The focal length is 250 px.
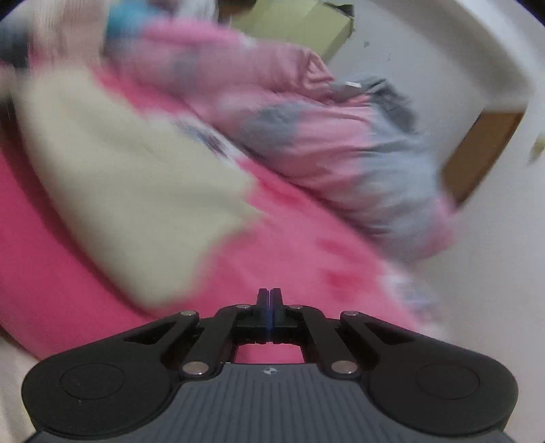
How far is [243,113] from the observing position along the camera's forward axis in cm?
55.4

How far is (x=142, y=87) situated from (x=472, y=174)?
2215mm

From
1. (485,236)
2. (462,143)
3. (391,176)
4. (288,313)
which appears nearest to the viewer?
(288,313)

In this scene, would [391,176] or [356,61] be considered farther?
[356,61]

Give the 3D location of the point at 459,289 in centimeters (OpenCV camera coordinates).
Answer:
(108.8, 32.1, 114.2)

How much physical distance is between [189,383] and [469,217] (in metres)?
1.981

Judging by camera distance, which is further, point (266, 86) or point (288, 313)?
point (266, 86)

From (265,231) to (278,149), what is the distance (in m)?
0.270

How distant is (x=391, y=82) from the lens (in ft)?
1.948

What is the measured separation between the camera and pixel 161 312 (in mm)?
164

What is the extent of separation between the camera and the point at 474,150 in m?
1.659

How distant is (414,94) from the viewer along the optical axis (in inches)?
78.66

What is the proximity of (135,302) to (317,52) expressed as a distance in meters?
2.384

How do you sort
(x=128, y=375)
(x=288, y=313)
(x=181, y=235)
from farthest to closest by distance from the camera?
(x=181, y=235) → (x=288, y=313) → (x=128, y=375)

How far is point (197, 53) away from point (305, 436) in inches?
35.08

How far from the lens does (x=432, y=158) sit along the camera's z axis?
0.621 m

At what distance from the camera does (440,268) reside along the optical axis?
1433 mm

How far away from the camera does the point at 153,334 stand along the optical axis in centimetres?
7.5

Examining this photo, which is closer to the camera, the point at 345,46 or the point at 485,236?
the point at 485,236

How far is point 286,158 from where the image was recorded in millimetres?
549

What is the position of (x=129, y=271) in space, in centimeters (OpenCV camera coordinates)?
(-10.1, 2.7, 16.1)

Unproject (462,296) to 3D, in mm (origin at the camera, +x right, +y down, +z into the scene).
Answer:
(1069, 350, 1084)

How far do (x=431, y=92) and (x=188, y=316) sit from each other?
291.0cm
